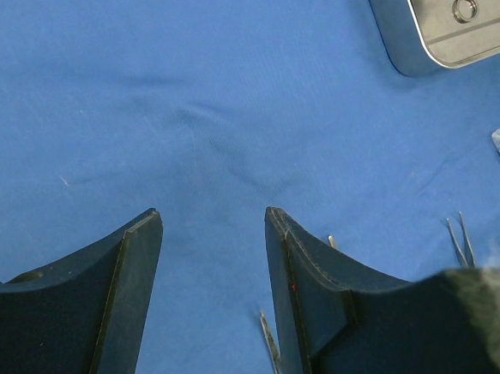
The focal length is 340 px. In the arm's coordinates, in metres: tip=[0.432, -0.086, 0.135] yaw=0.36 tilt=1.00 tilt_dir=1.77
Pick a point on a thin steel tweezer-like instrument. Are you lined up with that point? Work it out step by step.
Thin steel tweezer-like instrument: at (466, 259)
Where the gripper would land, going straight down: (184, 213)
Gap right in the image ≈ 0.263 m
Gap up in the image ≈ -0.047 m
Image right, in the arm's axes = (cos(yaw), sin(yaw)) = (cos(0.36), sin(0.36)) = (0.936, 0.352)
Image up, in the arm's axes = (-sin(yaw), cos(yaw)) = (-0.352, 0.936)
Move = gap right · image right + gap up · image up = 0.263 · (0.936, 0.352) + (-0.047) · (-0.352, 0.936) = (0.263, 0.049) m
New position = tip + move = (0.432, -0.086) + (0.263, 0.049) = (0.695, -0.037) m
Length of the move = √(0.263² + 0.049²) = 0.268 m
Lined up (within 0.02 m)? 0.268 ≥ 0.02, so no
